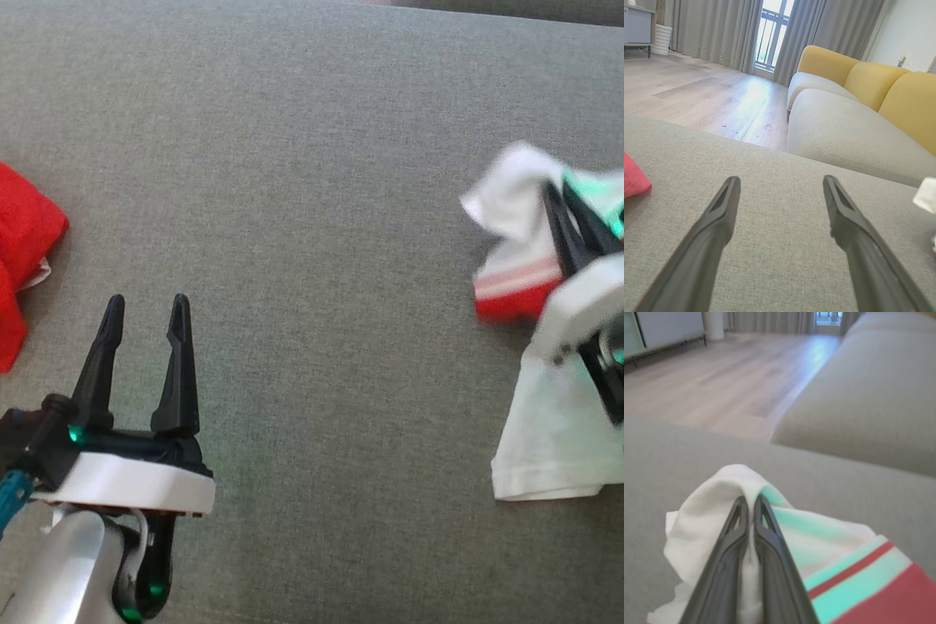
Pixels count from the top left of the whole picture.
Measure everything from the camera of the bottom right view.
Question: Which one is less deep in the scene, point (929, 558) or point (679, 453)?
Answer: Point (929, 558) is nearer the lens.

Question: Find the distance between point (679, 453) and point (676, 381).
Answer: Approximately 166.8 cm.

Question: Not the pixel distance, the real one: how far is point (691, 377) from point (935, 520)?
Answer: Around 189.4 cm.

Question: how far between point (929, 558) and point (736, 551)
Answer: Close to 16.2 cm.

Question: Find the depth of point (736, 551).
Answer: Roughly 7.1 cm.

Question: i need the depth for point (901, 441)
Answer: Close to 38.5 cm.

